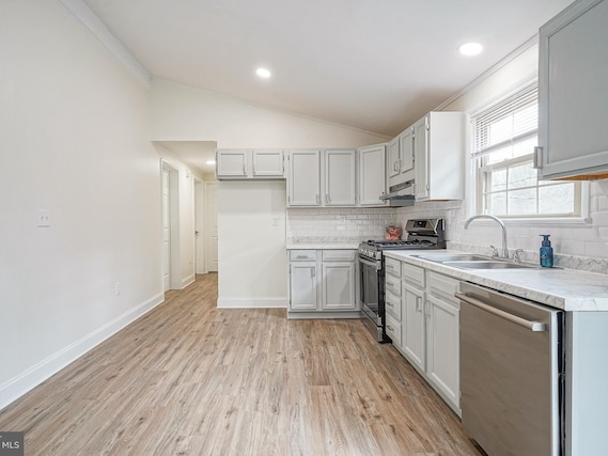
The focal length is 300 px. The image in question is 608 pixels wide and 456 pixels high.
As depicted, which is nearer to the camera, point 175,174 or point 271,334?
point 271,334

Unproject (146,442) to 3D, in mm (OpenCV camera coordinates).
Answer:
(-832, 1134, 1565)

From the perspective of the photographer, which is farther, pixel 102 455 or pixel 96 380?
pixel 96 380

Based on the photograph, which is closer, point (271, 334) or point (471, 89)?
point (471, 89)

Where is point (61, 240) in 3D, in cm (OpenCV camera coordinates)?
(-197, 10, 238)

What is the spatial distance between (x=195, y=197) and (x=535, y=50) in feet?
19.9

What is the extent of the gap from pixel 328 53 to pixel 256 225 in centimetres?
233

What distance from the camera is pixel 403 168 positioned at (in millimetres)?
3252

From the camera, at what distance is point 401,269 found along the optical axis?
253cm

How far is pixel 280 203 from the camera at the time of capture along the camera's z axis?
4.22 meters

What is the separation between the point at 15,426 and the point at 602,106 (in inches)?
129

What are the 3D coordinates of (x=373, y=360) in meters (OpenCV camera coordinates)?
(0.58, 1.11, 2.57)

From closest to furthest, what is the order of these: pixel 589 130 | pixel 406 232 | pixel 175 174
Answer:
pixel 589 130
pixel 406 232
pixel 175 174

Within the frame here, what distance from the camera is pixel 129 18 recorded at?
2.73 metres

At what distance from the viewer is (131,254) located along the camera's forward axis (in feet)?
11.6

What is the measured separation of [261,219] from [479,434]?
328 centimetres

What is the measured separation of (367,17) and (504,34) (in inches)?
34.9

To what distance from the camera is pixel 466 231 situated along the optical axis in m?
2.73

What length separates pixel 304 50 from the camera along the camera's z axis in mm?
2649

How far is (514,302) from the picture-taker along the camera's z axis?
4.12 feet

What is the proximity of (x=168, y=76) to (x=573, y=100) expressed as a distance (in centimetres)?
411

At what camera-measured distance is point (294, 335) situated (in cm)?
313

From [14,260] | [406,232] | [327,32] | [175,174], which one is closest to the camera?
[14,260]
